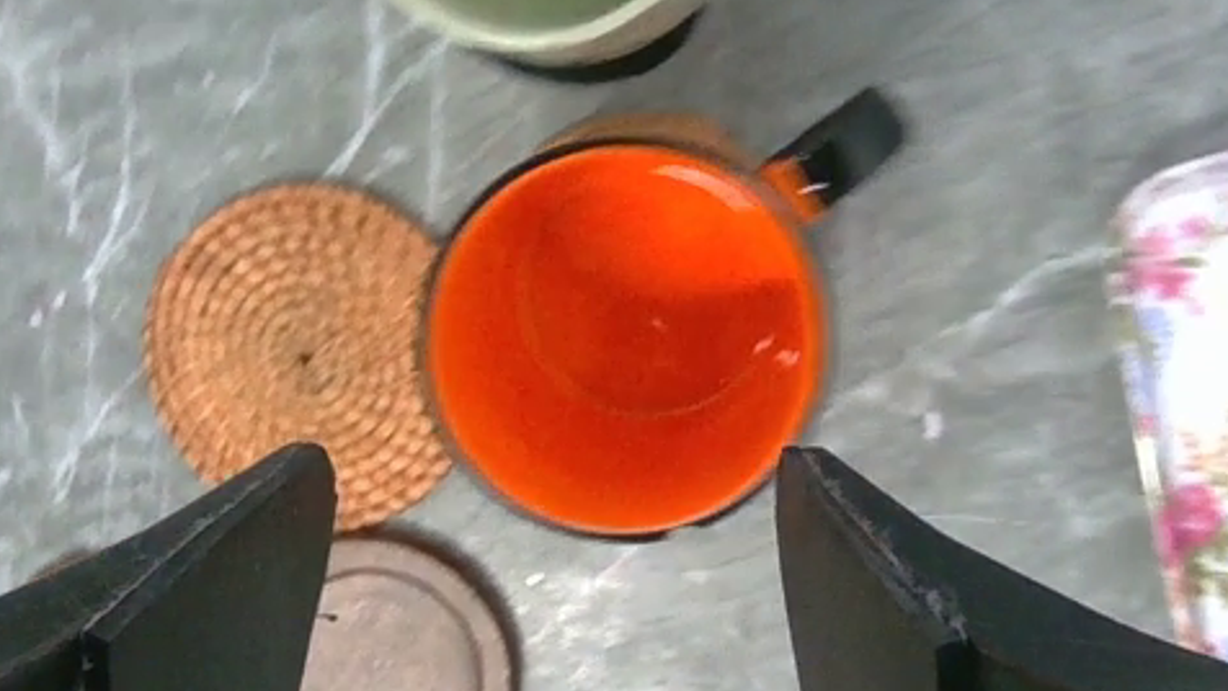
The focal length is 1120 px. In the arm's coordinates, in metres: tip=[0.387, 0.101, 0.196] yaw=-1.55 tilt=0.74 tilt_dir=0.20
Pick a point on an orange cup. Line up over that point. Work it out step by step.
Orange cup: at (625, 305)
Where the gripper would land: (677, 305)
Gap right in the image ≈ -0.014 m
Gap up in the image ≈ -0.001 m
Image right, in the arm's axes = (cos(yaw), sin(yaw)) = (cos(-1.55), sin(-1.55)) = (0.021, -1.000)
Image up, in the arm's axes = (-sin(yaw), cos(yaw)) = (1.000, 0.021)
Move = gap right × image right + gap up × image up = -0.014 × (0.021, -1.000) + (-0.001) × (1.000, 0.021) = (-0.001, 0.014) m
Goal = tip + move = (0.387, 0.101) + (-0.001, 0.014) = (0.386, 0.115) m
Length of the move = √((-0.001)² + 0.014²) = 0.014 m
Lined up before the move (within 0.02 m)? 0.014 < 0.02, so yes
